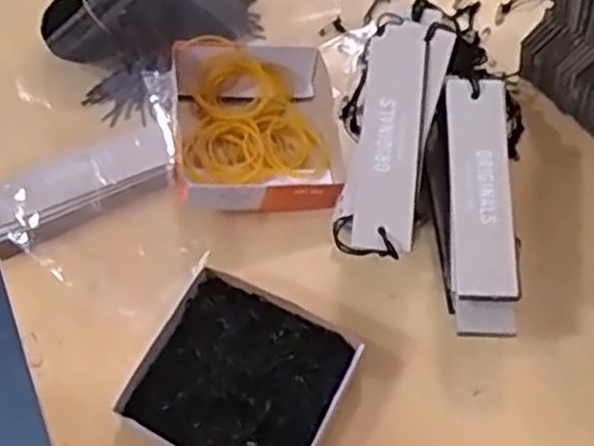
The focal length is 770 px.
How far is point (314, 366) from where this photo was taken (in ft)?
1.394

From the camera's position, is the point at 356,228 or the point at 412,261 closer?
the point at 356,228

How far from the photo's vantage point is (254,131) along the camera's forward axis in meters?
0.494

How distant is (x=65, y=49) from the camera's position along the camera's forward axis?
1.647ft

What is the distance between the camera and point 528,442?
421 mm

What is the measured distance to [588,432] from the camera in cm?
42.4

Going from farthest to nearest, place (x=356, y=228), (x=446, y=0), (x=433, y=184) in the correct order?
1. (x=446, y=0)
2. (x=433, y=184)
3. (x=356, y=228)

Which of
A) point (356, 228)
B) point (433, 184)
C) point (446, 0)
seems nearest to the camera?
point (356, 228)

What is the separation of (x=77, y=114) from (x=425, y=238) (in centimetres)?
25.0

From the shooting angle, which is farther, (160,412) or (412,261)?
(412,261)

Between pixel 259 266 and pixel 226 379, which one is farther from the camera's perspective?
pixel 259 266

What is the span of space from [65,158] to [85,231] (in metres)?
0.049

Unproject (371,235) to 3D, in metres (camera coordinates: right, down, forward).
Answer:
(0.040, 0.006, 0.412)

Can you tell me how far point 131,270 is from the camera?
1.544ft

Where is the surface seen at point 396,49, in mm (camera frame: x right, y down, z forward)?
(58, -101, 450)

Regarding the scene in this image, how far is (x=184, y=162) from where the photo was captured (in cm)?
47.8

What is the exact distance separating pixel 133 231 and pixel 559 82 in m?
0.292

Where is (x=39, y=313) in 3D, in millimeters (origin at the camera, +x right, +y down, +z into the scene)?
(-153, 54, 457)

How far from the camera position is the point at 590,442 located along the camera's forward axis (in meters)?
0.422

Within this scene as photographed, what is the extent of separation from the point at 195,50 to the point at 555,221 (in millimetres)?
252

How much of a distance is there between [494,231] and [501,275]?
0.025 m

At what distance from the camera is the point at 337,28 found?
1.837 feet

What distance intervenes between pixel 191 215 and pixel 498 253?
18.7 centimetres
